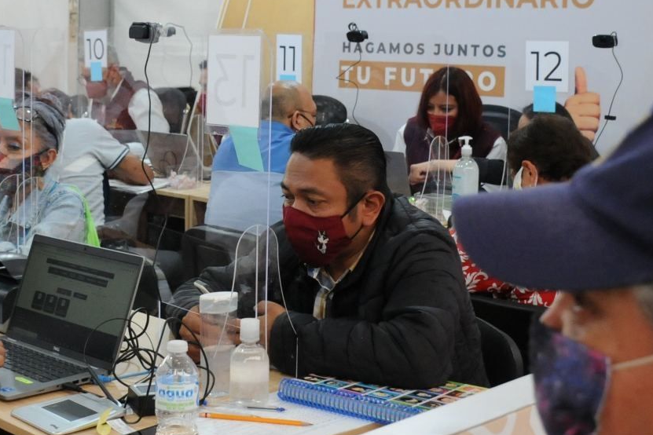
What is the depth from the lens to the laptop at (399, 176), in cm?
509.0
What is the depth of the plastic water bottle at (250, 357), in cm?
239.8
